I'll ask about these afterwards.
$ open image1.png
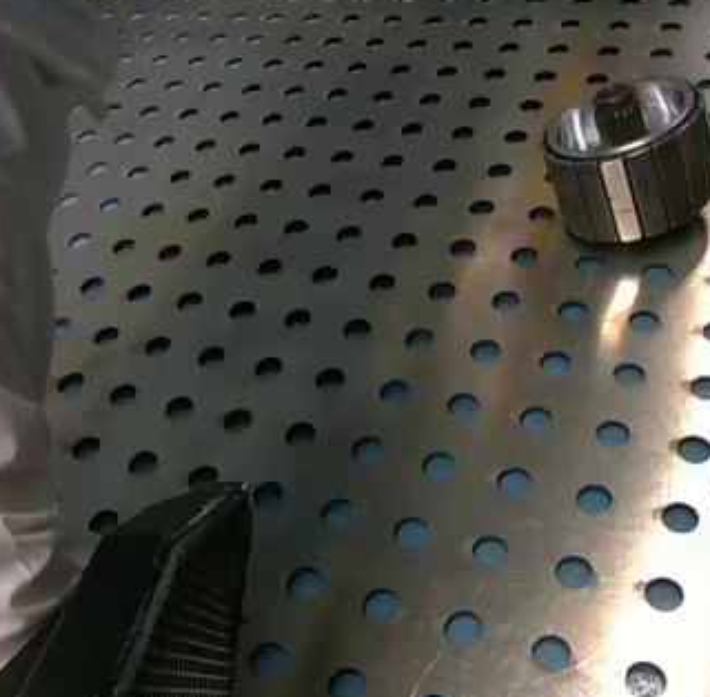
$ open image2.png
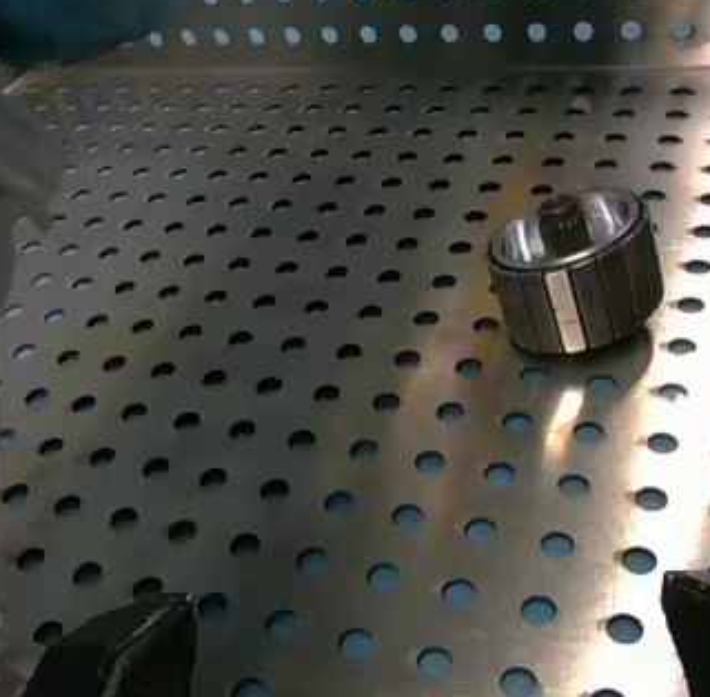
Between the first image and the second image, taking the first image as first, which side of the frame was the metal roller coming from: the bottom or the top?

the top

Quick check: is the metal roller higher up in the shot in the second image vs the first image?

no

